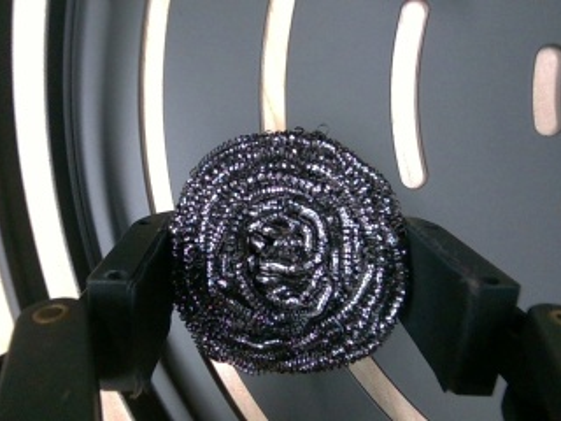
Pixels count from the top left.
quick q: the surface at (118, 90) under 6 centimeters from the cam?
No.
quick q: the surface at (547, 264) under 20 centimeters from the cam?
Yes.
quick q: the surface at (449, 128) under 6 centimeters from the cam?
No.
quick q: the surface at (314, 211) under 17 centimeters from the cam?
Yes.
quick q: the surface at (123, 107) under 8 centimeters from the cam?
No.
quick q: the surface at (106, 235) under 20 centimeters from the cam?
Yes.
